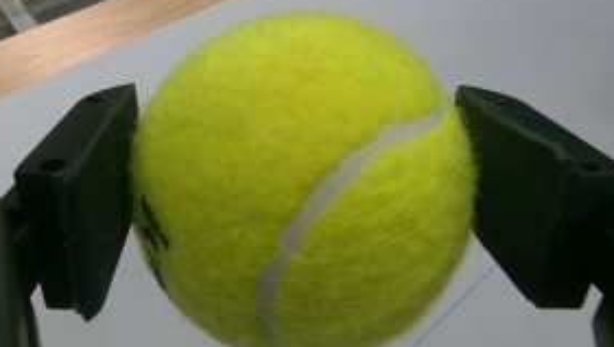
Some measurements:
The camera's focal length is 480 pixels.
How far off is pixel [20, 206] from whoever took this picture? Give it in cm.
7.3 centimetres
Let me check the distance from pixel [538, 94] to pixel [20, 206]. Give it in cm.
36.4 centimetres
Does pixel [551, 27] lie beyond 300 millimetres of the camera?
yes
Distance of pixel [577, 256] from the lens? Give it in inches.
3.3 inches
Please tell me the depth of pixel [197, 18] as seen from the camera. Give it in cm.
39.4 centimetres
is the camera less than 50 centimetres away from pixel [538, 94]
yes
